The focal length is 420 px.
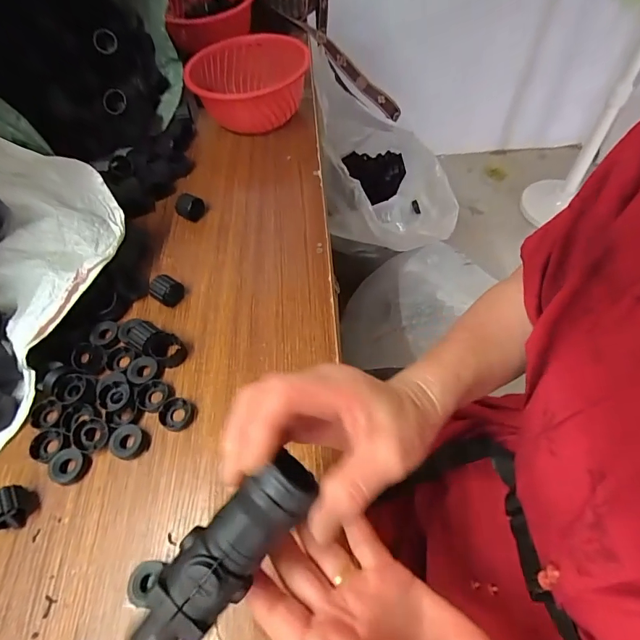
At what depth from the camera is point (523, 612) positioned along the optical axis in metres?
0.32

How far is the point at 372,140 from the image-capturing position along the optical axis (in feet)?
3.37

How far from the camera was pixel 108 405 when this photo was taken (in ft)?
1.28

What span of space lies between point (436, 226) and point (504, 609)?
605 millimetres

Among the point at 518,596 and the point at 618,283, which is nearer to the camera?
the point at 618,283

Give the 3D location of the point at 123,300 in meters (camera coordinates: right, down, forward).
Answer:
(-0.217, -0.022, 0.459)

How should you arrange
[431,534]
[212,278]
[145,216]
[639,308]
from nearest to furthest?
[639,308] < [431,534] < [212,278] < [145,216]

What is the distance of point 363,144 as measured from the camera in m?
1.04

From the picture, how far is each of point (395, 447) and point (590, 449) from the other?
114mm

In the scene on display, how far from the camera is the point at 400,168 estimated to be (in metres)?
1.06

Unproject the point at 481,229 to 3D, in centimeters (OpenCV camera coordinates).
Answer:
(58.2, -32.8, 150.4)

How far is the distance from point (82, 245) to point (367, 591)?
0.42 metres

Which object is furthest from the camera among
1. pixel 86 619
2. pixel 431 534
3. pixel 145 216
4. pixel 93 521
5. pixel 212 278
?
pixel 145 216

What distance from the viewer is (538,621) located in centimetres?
30.9

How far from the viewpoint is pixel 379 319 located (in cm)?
80.3

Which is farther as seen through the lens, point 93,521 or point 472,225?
point 472,225

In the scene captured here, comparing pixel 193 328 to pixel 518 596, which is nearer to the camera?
pixel 518 596

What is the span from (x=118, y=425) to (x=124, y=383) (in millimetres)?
40

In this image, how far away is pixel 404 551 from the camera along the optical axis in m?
0.43

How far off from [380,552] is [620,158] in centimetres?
28.1

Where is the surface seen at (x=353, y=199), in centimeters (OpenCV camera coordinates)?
(6.0, -21.6, 74.5)

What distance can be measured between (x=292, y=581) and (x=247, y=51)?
75.4 cm

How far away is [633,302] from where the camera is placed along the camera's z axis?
23.0cm
